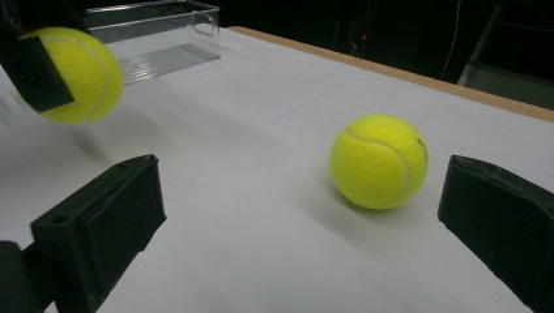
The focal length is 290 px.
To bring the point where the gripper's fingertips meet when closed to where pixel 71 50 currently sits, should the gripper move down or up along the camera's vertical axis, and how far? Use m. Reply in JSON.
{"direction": "up", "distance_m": 0.074}

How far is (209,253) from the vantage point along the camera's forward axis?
0.577 ft

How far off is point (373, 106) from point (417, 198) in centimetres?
15.3

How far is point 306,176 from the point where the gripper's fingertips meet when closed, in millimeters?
126

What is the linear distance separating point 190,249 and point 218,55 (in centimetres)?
35.2

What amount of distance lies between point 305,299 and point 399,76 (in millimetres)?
394

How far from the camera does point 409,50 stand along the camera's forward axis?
1.537 metres

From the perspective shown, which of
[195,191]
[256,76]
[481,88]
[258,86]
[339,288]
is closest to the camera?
[339,288]

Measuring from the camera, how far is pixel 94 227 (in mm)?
59

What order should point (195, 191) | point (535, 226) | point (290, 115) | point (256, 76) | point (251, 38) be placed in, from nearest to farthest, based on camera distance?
point (535, 226) < point (195, 191) < point (290, 115) < point (256, 76) < point (251, 38)

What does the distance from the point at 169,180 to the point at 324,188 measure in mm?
124

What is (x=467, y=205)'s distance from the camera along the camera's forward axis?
0.264 feet

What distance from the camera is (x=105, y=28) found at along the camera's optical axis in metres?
0.313

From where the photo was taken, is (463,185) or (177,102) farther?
(177,102)

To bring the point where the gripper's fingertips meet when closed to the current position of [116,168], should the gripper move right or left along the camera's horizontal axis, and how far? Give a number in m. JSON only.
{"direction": "left", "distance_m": 0.052}

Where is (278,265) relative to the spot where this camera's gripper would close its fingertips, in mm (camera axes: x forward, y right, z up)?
(59, -7, -60)

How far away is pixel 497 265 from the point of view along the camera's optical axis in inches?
2.88

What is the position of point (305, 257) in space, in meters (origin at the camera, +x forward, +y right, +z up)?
(0.176, 0.018, -0.063)

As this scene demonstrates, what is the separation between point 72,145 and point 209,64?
0.757ft

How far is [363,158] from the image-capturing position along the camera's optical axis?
0.175m

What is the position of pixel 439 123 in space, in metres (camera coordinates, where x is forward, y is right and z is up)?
(0.316, 0.182, 0.037)

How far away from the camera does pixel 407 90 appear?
0.382 meters

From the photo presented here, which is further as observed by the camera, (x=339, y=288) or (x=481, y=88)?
(x=481, y=88)

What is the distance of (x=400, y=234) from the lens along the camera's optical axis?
0.636 feet

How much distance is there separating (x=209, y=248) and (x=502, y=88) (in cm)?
158.3

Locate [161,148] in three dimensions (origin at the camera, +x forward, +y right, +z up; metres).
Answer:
(0.260, -0.105, 0.008)
